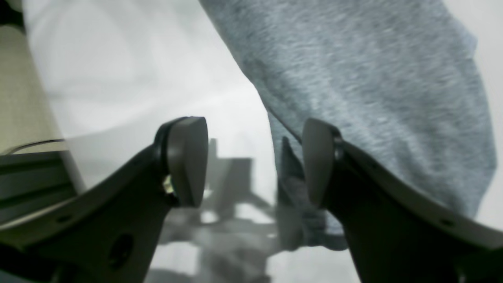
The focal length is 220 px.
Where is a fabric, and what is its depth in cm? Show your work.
Pixel: (360, 64)
Edge pixels: (270, 124), (478, 74)
Size in pixels = √((478 − 270)² + (124 − 74)²) = 214 px
Real size ≈ 16.8 cm
Depth = focal length × real size ÷ size in pixels = 220 × 16.8 ÷ 214 = 17.3 cm
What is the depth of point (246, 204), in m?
0.20
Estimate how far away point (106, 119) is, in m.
0.19
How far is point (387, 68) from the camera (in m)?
0.18
